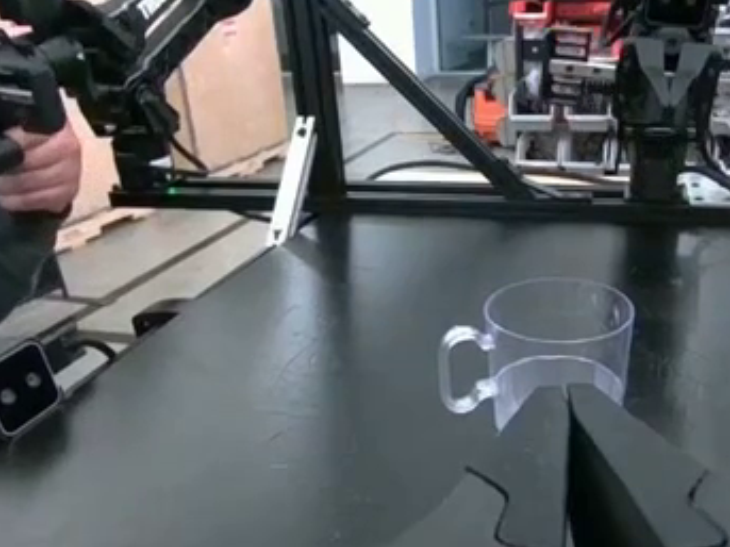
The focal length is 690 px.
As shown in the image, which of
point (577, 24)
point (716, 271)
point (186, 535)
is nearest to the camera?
point (186, 535)

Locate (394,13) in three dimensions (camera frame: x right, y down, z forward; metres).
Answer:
(0.164, -1.329, 3.691)

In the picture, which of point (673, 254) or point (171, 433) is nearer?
point (171, 433)

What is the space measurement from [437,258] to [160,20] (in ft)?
1.27

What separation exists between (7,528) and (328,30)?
484mm

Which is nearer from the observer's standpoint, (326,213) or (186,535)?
(186,535)

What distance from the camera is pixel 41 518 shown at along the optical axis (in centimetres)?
34.1

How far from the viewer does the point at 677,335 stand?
0.42 meters

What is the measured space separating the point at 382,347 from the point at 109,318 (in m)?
1.92

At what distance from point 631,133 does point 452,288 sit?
217 millimetres

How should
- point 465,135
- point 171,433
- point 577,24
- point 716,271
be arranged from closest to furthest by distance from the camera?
point 171,433, point 716,271, point 465,135, point 577,24

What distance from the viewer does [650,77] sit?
18.23 inches

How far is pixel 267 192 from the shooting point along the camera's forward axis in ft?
2.44

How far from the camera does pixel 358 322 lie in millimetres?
487

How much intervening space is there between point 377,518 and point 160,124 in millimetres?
563

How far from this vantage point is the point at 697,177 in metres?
0.60

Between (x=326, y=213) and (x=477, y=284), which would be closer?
(x=477, y=284)

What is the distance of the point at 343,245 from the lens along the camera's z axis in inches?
24.52

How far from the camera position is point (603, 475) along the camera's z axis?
7.7 centimetres

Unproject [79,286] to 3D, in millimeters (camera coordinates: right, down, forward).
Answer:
(-912, 45, 2516)

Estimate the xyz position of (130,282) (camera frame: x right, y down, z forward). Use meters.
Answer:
(-0.750, 0.030, 2.500)

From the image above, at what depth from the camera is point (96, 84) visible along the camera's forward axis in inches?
28.73

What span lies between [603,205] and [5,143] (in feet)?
1.52
